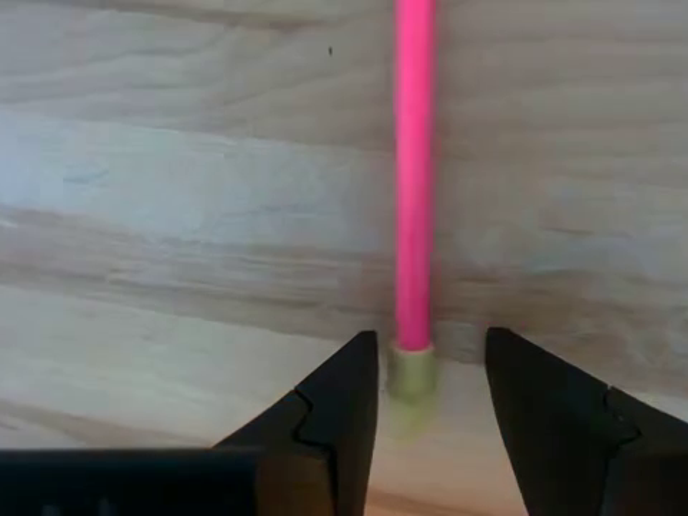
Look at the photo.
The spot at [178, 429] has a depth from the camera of 0.129m.
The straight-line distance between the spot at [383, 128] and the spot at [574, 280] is 0.052m.
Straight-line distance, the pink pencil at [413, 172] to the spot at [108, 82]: 0.071m.
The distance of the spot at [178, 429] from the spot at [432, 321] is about 0.076m.
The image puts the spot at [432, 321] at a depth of 0.106m.
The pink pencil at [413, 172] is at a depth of 0.094m.
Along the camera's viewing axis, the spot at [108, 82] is 0.108m out.
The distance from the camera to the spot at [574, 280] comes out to 0.096m.
